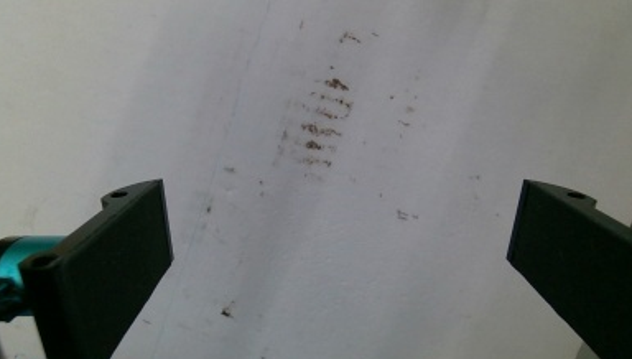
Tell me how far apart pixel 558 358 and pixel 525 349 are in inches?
1.03

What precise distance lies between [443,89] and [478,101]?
1.03 inches

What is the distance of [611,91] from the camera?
25.9 centimetres

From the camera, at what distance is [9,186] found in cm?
24.3

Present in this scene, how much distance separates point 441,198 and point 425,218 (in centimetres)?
1.8

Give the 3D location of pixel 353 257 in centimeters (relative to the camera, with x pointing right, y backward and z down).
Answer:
(2.6, -25.6, 5.6)

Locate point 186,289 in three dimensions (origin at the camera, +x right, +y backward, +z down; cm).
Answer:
(-9.3, -25.2, 7.8)

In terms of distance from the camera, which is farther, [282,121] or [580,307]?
[282,121]

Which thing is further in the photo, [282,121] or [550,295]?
[282,121]

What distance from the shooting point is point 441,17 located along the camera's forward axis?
0.25 meters

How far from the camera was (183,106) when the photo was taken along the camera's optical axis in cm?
24.6

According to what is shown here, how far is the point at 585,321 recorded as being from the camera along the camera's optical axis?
0.252 feet

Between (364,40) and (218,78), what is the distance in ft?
0.34

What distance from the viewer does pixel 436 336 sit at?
0.26 meters

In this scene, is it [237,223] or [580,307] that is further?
[237,223]

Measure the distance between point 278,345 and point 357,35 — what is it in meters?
0.23

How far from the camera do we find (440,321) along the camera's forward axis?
0.858ft

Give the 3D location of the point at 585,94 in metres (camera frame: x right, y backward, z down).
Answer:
(0.192, -0.258, -0.060)

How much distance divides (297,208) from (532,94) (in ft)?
0.61

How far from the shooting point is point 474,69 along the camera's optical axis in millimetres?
253

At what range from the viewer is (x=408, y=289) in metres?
0.26
